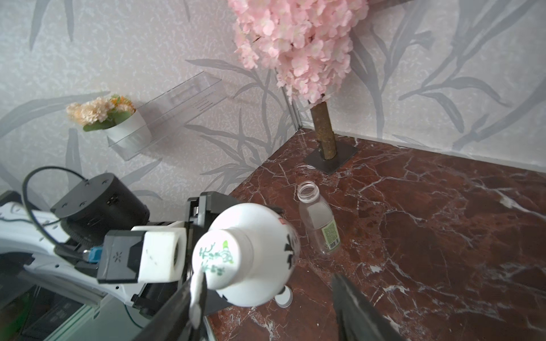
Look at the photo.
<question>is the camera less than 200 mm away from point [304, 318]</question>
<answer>no</answer>
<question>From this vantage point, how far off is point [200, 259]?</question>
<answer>It's 103 mm away.</answer>
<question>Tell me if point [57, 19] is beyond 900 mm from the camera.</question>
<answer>no</answer>
